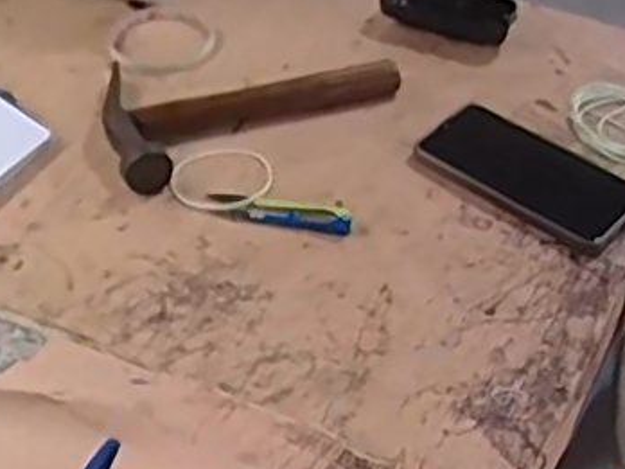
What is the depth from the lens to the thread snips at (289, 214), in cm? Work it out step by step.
Opposite edges: (213, 200), (353, 218)
True span across the line of sight ≈ 9.6 cm
Apparent span = √((353 - 213)² + (218 - 200)²) = 141 px
Focal length ≈ 1000 px
Distance from the camera = focal length × true span / apparent span = 1000 × 9.6 / 141 = 68.1 cm
